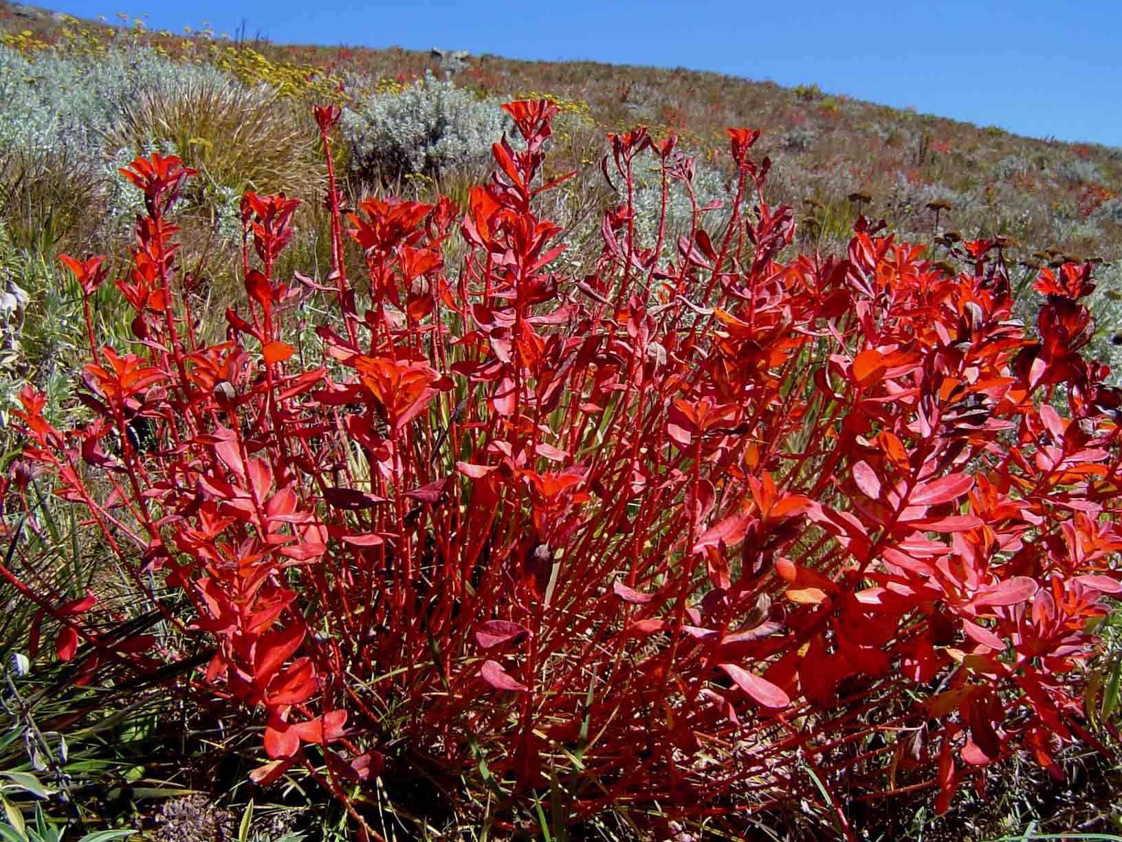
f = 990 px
- How long does the silvery foliage at <423, 131> measure from end to end (meters)? Answer in JSON.
- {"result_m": 0.62}
- which one is more distant the silvery foliage at <423, 131> or the clump of grass at <225, 134>
Answer in JSON.
- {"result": "silvery foliage"}
- How far does the silvery foliage at <423, 131> sit from the clump of grass at <225, 134> (meters)? Answer in JSON.
- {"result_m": 0.95}
